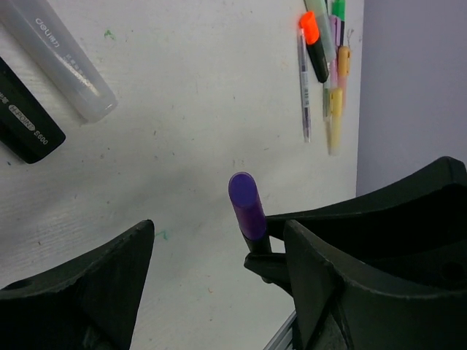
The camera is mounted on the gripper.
Is the purple cap right of the gripper or left of it?
Looks like right.
Does the TCP fall short of the purple cap after 0.8 inches along its heading? True or false?
False.
